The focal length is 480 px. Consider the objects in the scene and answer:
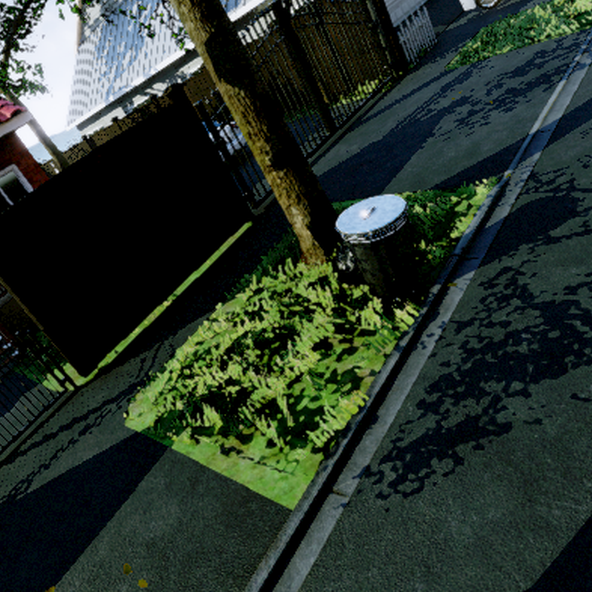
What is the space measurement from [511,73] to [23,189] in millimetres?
10543

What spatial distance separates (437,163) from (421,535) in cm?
550

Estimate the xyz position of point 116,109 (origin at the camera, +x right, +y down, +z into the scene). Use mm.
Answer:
(-8859, -9221, 22393)

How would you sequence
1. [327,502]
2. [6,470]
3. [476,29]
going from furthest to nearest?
[476,29]
[6,470]
[327,502]

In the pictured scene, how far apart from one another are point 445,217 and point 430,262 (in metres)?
0.91

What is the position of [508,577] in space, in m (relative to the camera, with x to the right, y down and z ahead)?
(1.07, 1.45, 2.74)

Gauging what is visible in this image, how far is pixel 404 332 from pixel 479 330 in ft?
2.06

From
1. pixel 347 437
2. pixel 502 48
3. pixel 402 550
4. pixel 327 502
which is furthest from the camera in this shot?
pixel 502 48

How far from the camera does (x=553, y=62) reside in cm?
856

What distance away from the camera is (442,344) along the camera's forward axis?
435cm

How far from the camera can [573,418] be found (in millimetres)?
3305

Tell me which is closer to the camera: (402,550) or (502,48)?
(402,550)

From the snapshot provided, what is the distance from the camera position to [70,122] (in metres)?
24.7

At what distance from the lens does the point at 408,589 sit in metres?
2.87

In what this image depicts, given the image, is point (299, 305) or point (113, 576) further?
point (299, 305)

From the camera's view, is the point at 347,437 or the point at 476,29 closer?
the point at 347,437

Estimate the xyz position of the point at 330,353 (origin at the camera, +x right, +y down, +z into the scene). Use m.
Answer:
(0.30, 0.53, 4.64)

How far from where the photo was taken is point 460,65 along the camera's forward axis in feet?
35.2

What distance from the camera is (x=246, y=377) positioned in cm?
501

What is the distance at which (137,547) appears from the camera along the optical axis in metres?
3.81

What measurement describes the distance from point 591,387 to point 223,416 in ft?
9.62

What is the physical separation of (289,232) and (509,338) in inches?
147

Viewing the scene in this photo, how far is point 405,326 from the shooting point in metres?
4.61
